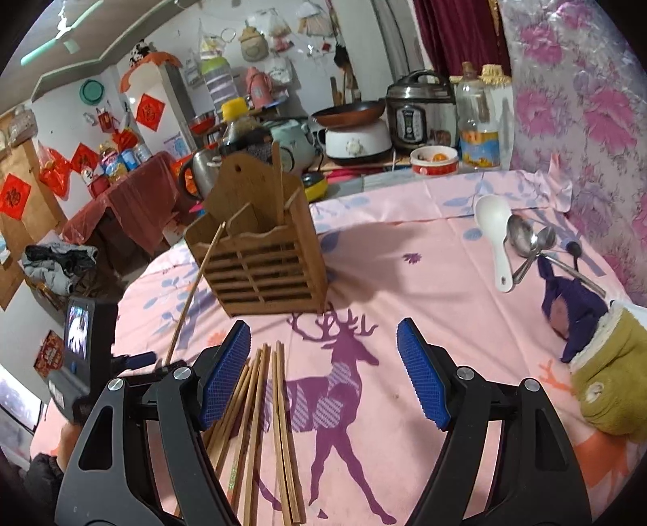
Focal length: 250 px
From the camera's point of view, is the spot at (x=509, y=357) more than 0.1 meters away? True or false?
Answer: True.
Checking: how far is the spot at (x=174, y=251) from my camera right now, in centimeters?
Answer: It's about 57.5 centimeters away.
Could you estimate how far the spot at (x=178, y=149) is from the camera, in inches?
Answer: 76.4 inches.
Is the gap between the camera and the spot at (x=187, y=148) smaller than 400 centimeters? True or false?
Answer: True.
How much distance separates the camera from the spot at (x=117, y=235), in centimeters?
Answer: About 179.7 centimeters from the camera.
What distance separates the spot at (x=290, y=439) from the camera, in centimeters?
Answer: Estimated at 17.1 centimeters.
